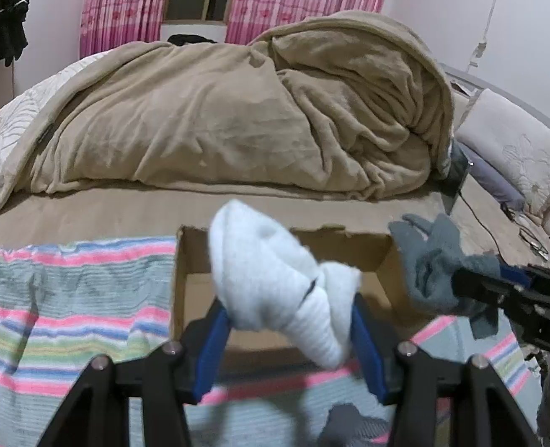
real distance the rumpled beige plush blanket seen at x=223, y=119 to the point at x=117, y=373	398mm
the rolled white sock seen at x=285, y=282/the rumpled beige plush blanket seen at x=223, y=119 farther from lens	The rumpled beige plush blanket
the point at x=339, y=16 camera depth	363mm
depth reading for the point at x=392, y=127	455mm
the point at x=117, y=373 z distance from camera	63mm
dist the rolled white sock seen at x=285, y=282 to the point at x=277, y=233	23mm
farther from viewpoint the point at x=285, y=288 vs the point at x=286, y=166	The point at x=286, y=166
